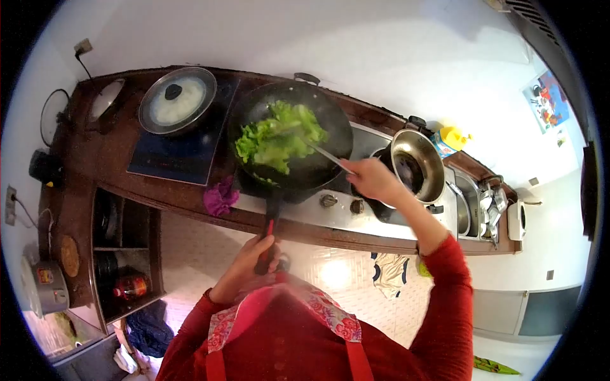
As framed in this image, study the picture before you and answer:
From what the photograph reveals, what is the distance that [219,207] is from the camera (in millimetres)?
544

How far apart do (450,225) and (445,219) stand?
0.141 feet

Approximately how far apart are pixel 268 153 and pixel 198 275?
1.135 m

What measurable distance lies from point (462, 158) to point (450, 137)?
480 mm

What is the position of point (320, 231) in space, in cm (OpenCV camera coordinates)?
(7.4, 13.6, 62.8)

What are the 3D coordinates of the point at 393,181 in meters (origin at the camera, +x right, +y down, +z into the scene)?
(0.160, -0.014, 0.301)

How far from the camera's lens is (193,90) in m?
0.483

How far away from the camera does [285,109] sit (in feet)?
1.881

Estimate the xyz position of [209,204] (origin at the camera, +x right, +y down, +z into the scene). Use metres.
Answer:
(-0.264, 0.043, 0.543)

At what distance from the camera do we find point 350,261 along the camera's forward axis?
53.93 inches

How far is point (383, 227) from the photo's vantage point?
25.13 inches

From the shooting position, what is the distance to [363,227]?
63.1 cm

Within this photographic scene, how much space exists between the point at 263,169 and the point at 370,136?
19.43 inches

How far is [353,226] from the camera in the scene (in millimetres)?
635

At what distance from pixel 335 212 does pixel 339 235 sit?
85 millimetres

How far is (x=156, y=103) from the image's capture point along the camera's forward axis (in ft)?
1.476

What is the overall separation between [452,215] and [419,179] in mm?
324

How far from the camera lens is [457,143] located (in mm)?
608
